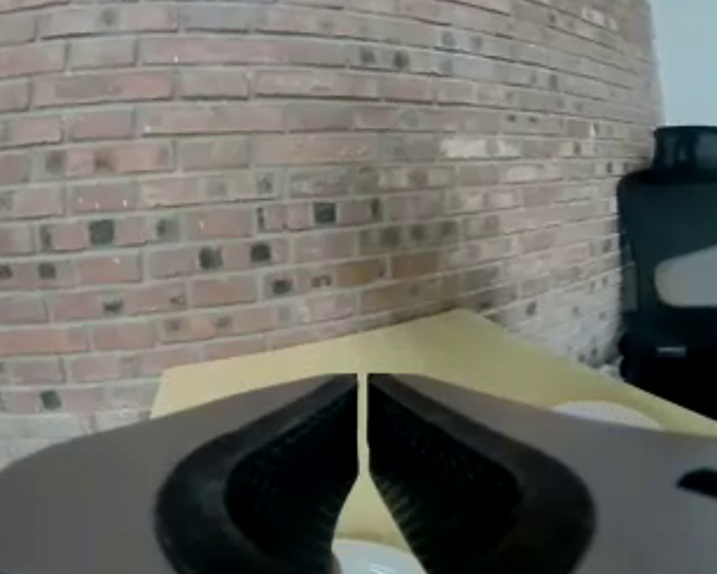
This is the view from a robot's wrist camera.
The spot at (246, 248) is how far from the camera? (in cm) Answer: ~59.1 cm
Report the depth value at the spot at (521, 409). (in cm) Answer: ~8.6 cm
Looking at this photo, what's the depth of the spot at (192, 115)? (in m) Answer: ~0.491 m
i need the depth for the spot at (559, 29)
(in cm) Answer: ~70.5 cm
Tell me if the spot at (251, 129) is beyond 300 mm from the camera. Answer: yes
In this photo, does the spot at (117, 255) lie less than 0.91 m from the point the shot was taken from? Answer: yes
